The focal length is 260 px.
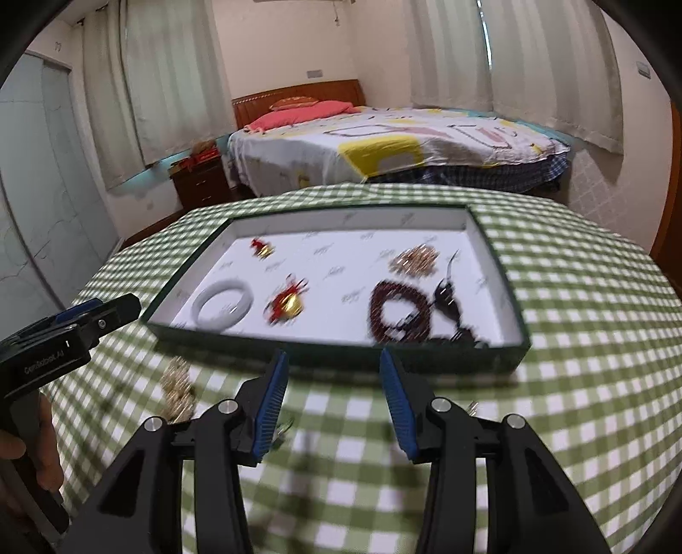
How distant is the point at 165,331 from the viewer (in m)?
0.20

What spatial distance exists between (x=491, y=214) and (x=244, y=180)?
1.78 m

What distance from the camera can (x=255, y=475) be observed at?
0.13m

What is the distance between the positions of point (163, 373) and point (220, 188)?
209.3 cm

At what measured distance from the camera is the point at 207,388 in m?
0.18

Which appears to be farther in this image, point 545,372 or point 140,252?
point 140,252

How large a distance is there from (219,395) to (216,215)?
0.38m

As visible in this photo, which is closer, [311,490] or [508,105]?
[311,490]

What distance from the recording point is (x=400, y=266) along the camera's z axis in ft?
0.82

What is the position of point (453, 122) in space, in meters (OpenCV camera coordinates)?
(0.521, -0.731, 0.862)

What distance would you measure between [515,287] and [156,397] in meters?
0.35

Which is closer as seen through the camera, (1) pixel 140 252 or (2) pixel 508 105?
(1) pixel 140 252

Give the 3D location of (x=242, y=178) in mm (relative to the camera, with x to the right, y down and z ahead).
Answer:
(-664, -842, 1725)

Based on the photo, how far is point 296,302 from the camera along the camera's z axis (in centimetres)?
22.8

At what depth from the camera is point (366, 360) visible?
161 mm

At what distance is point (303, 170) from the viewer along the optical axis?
669mm

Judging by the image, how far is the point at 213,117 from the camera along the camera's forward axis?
172.9 cm

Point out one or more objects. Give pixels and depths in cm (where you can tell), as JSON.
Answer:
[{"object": "gold chain", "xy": [177, 390]}, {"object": "dark bead bracelet", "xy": [399, 309]}, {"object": "white bangle", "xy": [223, 305]}, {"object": "pearl brooch", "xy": [416, 259], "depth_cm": 24.6}, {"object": "dark green tray", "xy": [487, 273], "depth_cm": 21.1}]
